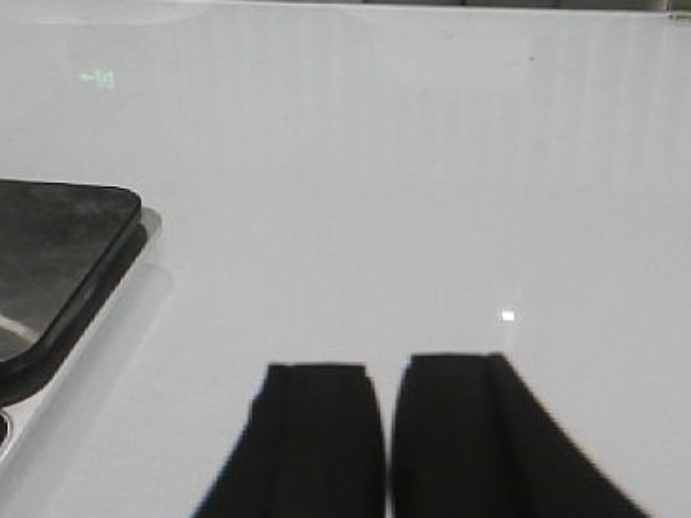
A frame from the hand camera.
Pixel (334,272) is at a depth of 18.5 inches.
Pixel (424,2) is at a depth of 44.0 inches.
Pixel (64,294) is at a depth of 15.4 inches.
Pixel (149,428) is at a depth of 14.8 inches.
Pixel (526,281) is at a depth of 18.1 inches.
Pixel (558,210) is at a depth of 20.4 inches.
